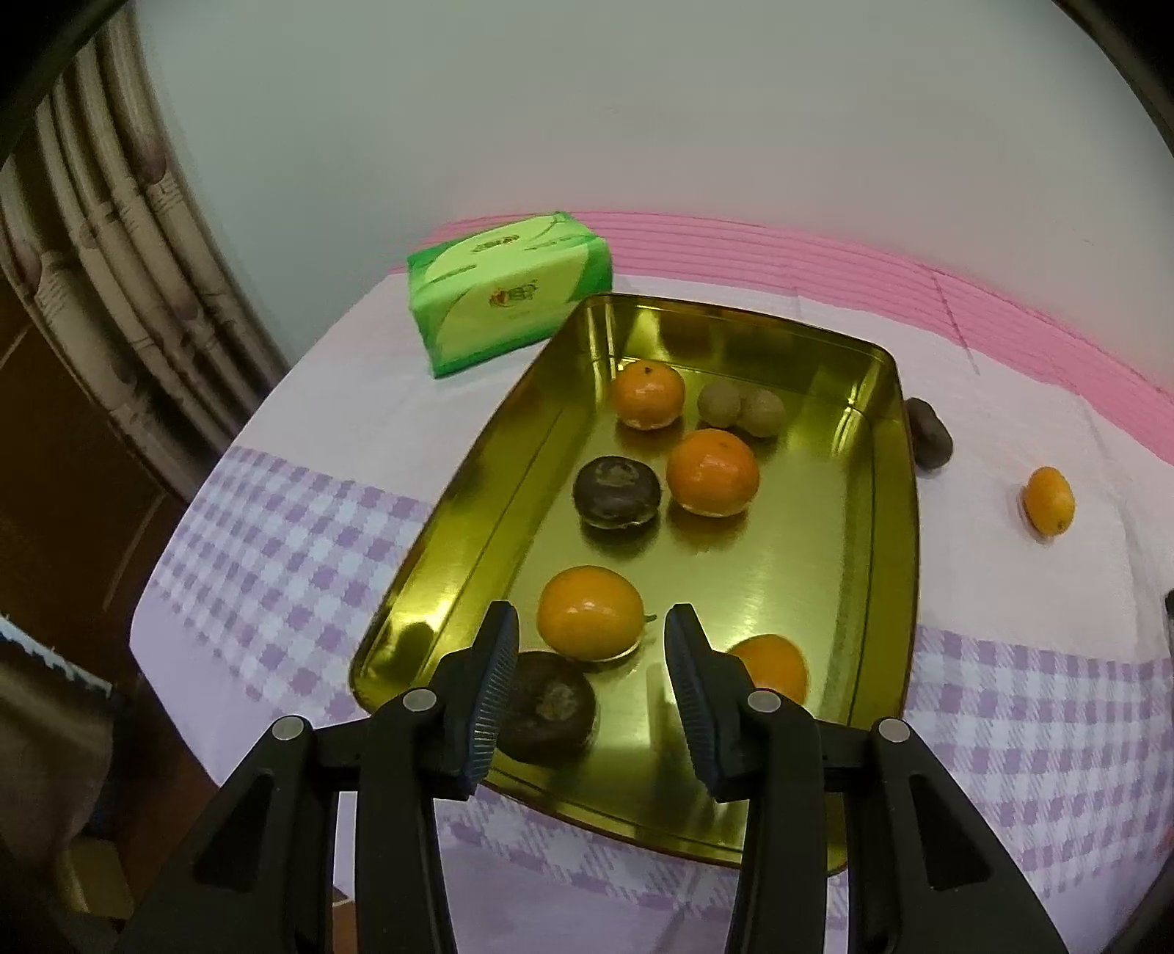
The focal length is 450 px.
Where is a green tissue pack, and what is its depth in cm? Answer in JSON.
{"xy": [491, 293], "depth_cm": 25.6}
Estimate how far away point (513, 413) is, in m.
0.199
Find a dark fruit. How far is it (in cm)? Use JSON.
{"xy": [548, 723], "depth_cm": 13.6}
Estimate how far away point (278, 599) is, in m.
0.203
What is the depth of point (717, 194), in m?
0.377
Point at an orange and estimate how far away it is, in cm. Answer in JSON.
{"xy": [711, 472], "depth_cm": 18.1}
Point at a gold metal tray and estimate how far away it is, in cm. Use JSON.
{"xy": [817, 564], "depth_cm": 18.3}
